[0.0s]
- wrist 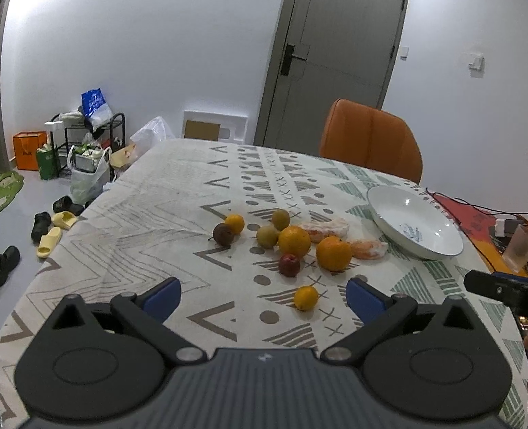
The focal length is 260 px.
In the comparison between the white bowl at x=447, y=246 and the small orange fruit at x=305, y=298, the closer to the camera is the small orange fruit.
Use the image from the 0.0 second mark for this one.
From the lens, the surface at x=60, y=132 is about one hundred forty-nine centimetres away.
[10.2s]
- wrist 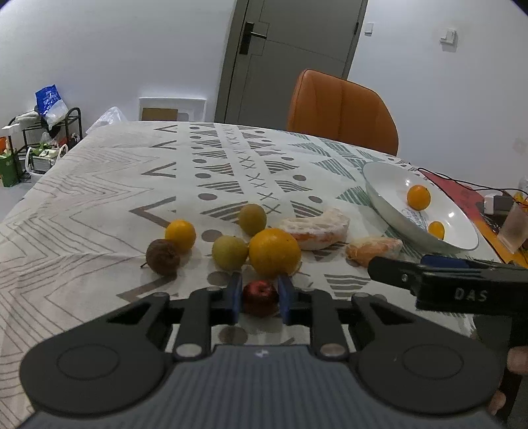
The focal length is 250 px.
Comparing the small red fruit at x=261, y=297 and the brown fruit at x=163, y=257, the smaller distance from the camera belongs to the small red fruit.
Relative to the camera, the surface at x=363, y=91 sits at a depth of seventy-seven centimetres.
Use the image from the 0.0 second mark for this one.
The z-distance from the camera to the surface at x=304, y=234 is thirty centimetres.
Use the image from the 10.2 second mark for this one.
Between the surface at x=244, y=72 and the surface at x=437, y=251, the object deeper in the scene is the surface at x=244, y=72.
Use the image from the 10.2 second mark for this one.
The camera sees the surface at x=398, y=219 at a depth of twenty-four centimetres.
